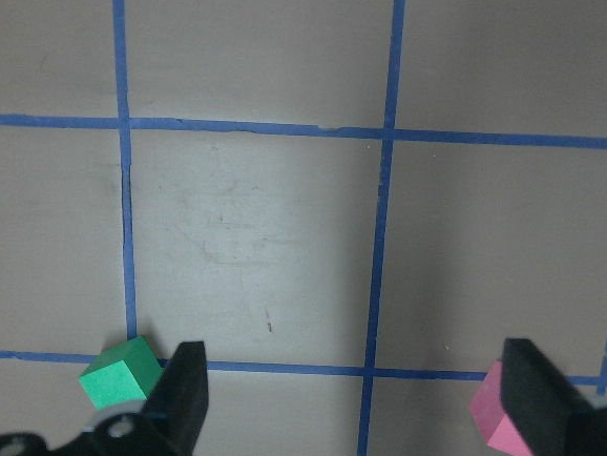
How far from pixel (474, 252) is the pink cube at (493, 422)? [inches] Estimated: 6.3 inches.
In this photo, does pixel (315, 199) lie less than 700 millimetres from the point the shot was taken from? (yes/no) yes
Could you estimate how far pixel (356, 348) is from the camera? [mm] Close to 491 millimetres.
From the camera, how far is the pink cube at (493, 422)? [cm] Looks like 45.2 centimetres.
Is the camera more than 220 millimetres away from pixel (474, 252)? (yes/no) yes
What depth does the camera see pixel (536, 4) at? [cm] Estimated at 41.2 centimetres.
